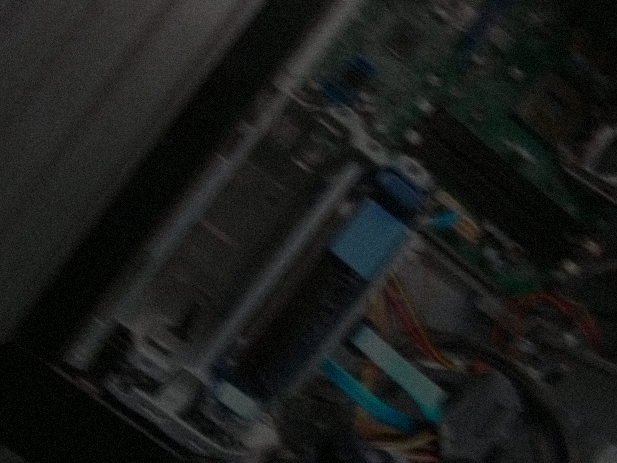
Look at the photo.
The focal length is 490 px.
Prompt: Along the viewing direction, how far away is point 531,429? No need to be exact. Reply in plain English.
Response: Point 531,429 appears at a camera distance of 26cm.

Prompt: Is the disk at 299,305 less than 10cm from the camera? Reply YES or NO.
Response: NO.

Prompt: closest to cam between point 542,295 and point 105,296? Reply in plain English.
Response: Of point 542,295 and point 105,296, the one in front from the camera's view is point 105,296.

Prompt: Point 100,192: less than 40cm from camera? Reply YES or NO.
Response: YES.

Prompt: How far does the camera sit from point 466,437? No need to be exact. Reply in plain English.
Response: Along the camera's viewing axis, point 466,437 is 31cm out.

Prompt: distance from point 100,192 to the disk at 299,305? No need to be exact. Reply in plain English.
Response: The distance from point 100,192 to the disk at 299,305 is 20cm.

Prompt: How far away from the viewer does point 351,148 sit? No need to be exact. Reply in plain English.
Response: As far as I can tell, point 351,148 is 20cm from the camera.

